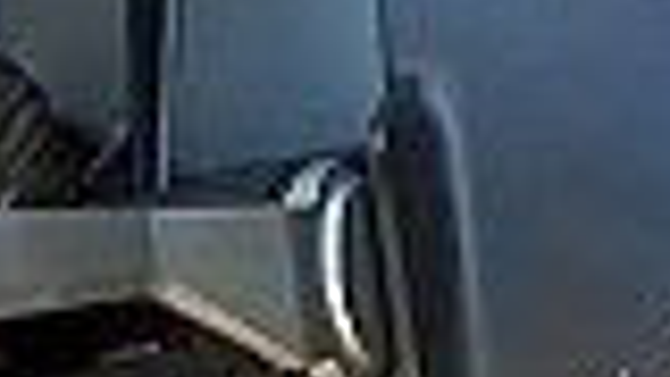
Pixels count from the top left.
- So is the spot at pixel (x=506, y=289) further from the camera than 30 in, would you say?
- No.
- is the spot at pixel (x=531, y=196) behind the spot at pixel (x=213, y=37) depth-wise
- No.
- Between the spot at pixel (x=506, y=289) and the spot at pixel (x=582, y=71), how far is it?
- It's about 4.9 in.
